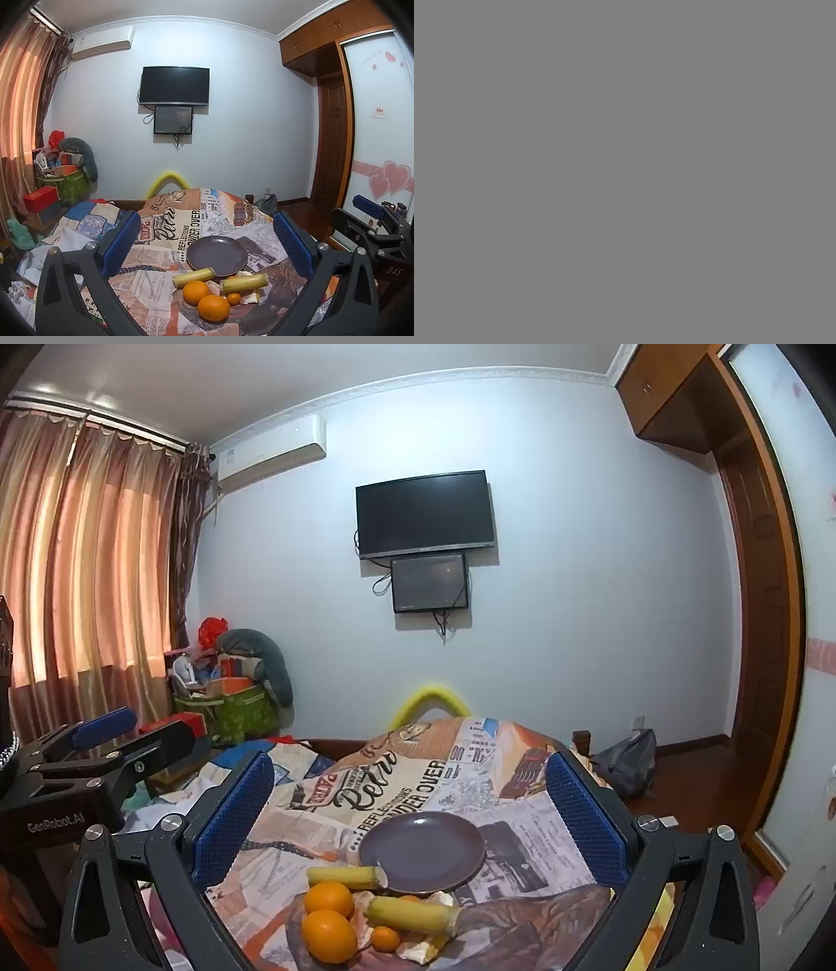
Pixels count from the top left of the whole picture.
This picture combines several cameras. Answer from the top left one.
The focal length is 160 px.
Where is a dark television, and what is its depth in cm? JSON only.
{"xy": [174, 85], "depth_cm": 148.0}
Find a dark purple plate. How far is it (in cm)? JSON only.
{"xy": [216, 255], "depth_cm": 45.6}
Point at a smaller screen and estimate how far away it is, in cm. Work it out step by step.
Location: (173, 120)
Edge pixels: (154, 120), (193, 121)
Apparent size = √((193 - 154)² + (121 - 120)²) = 39 px
True size ≈ 40.0 cm
Depth = focal length · true size / apparent size = 160 · 40.0 / 39 = 164.1 cm
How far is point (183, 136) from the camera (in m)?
1.67
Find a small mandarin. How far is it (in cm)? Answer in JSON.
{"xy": [233, 298], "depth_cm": 26.7}
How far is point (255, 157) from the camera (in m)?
1.91
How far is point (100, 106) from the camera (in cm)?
140.0
